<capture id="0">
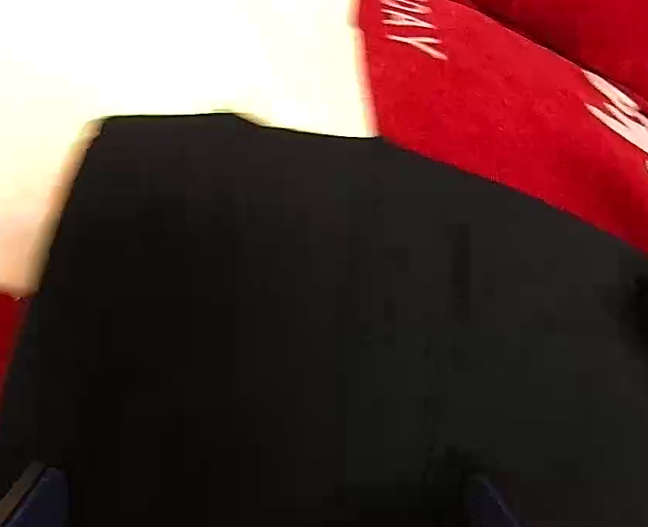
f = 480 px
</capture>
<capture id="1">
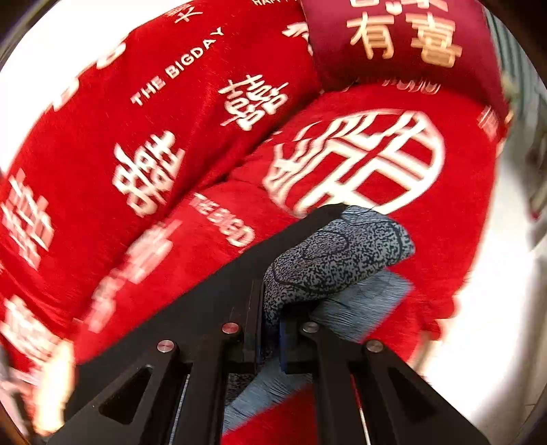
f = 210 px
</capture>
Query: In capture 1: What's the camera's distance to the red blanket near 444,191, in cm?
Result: Around 18.1cm.
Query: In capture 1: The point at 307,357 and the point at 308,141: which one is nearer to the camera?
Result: The point at 307,357, by the look of it.
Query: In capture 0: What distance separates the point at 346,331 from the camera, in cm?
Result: Somewhere near 13.4cm.
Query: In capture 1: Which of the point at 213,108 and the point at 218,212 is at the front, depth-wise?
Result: The point at 218,212, it seems.
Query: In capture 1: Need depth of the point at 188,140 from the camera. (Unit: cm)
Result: It's about 42.9cm away.
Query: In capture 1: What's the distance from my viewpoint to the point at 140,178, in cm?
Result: Roughly 41.0cm from the viewpoint.
